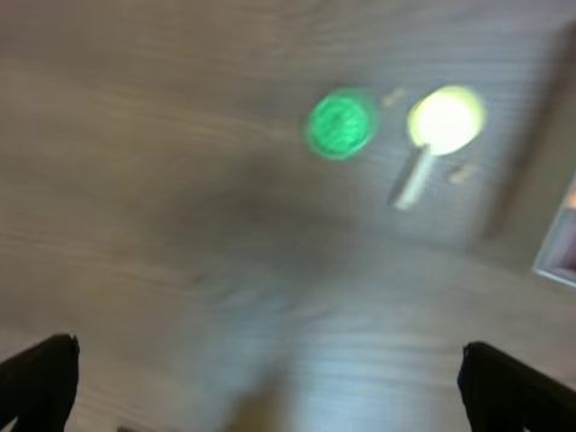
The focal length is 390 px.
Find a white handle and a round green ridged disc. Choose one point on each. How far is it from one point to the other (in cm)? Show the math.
White handle: pixel (411, 190), depth ≈ 33.3 cm
Round green ridged disc: pixel (344, 116), depth ≈ 32.2 cm
Gap in the image plane ≈ 8.4 cm
Depth gap = 33.3 − 32.2 = 1.1 cm
Distance = √(gap in the image plane² + depth gap²) = √(8.4² + 1.1²) = 8.5 cm
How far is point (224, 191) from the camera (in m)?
0.372
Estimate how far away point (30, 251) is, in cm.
42.1
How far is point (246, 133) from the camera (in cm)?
35.9
